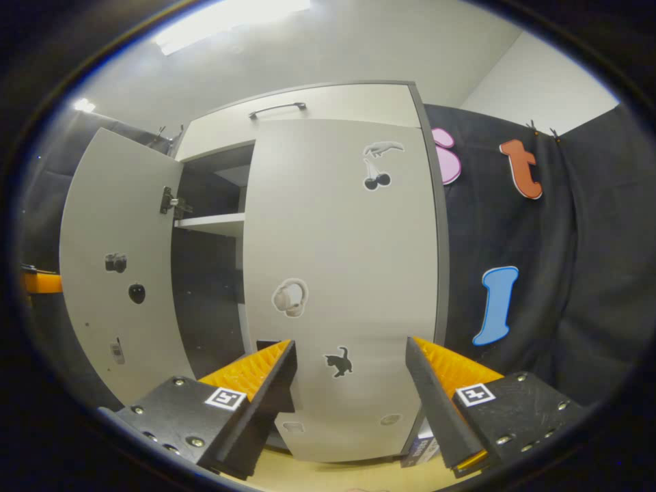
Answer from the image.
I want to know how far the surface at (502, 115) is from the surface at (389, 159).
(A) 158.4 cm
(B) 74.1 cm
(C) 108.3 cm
(A)
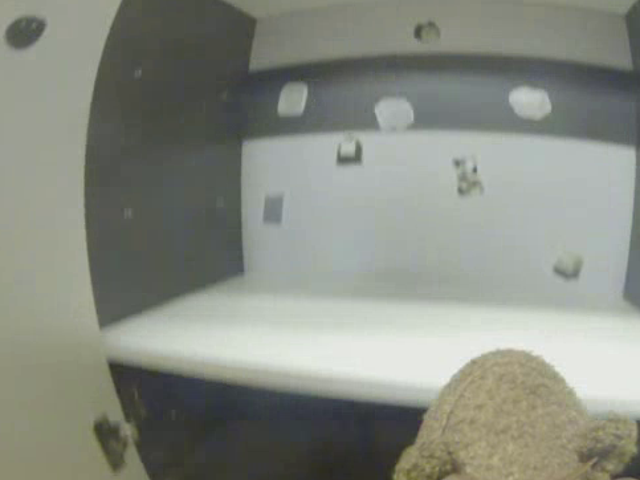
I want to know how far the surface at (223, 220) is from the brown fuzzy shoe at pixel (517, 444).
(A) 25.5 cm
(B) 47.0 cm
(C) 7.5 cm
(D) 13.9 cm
(B)
